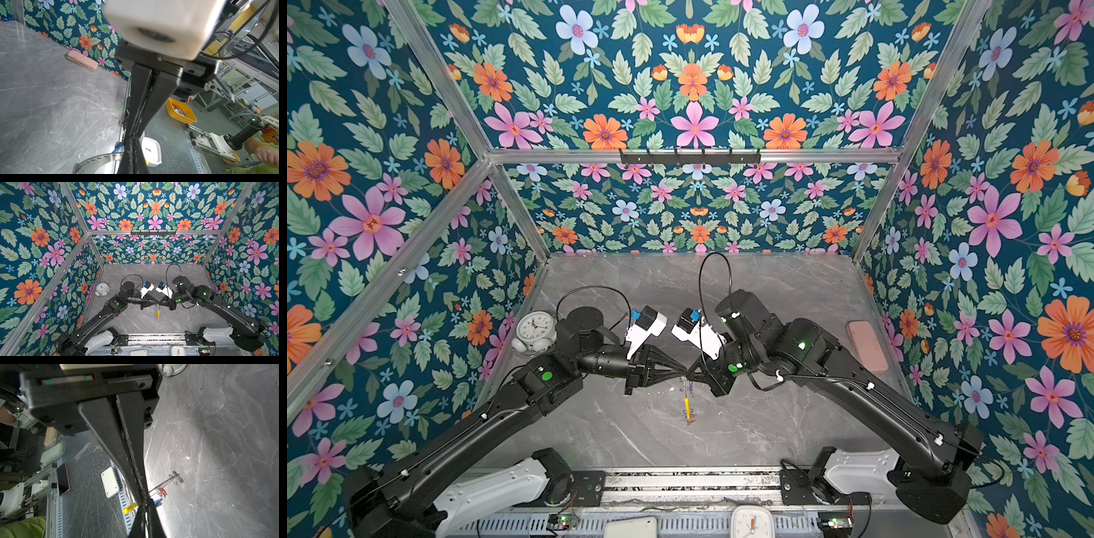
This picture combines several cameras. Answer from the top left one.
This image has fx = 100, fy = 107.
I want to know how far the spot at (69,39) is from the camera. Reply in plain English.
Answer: Along the camera's viewing axis, the spot at (69,39) is 64.2 cm out.
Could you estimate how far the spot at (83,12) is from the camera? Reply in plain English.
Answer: The spot at (83,12) sits 55.6 cm from the camera.
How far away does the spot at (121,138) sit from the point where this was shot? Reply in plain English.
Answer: The spot at (121,138) is at a depth of 42.1 cm.
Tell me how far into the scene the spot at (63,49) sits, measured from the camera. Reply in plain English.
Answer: The estimated depth of the spot at (63,49) from the camera is 59.0 cm.
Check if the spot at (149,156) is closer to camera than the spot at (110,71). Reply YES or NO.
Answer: YES.
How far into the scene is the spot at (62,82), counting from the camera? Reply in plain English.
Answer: The depth of the spot at (62,82) is 44.4 cm.
